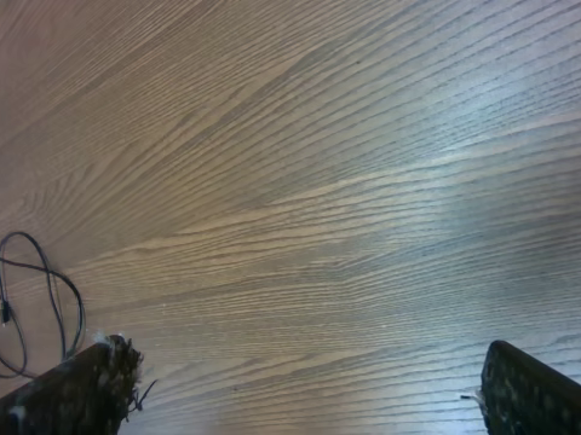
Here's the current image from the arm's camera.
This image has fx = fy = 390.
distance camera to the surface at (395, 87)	32.2 cm
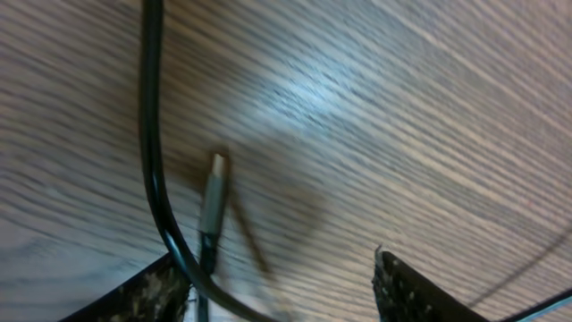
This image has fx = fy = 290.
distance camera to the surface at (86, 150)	10.4 cm
